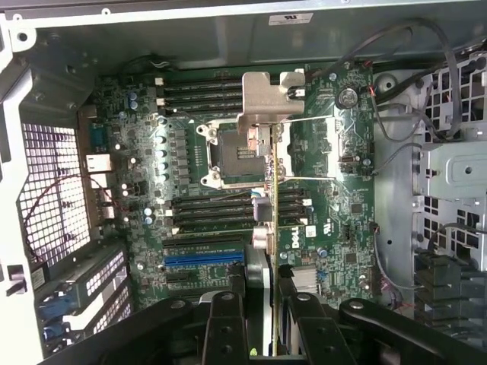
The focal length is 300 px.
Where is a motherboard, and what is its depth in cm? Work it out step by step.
Position in the image: (190, 185)
Edge pixels: (110, 190), (373, 184)
Apparent span = sqrt((373 - 110)**2 + (190 - 184)**2) = 263 px
Actual span ~ 29.1 cm
Distance = focal length * actual span / apparent span = 300 * 29.1 / 263 = 33.2 cm
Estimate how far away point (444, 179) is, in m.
0.257
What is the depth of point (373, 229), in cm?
33.4
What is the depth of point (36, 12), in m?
0.168
